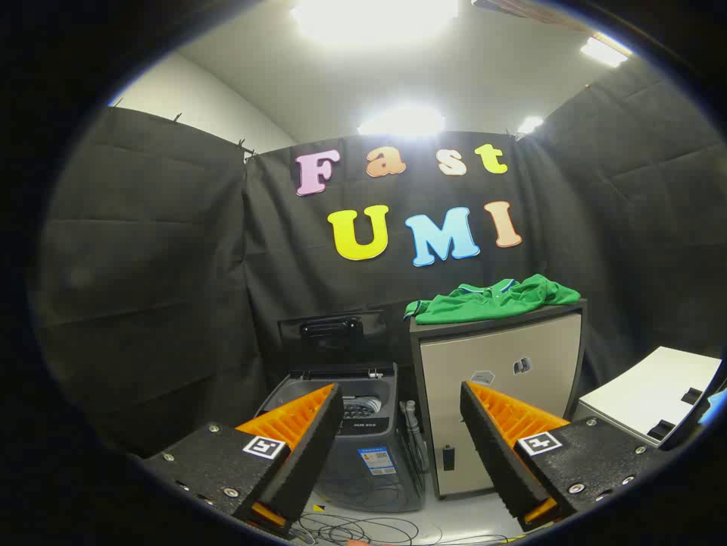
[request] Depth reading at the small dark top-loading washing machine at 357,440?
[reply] 0.46 metres.
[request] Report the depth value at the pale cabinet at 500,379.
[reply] 0.41 metres.
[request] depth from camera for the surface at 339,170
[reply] 1.29 metres.
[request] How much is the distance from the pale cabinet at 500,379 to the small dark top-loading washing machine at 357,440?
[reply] 0.37 metres.
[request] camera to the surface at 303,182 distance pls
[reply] 1.27 metres.
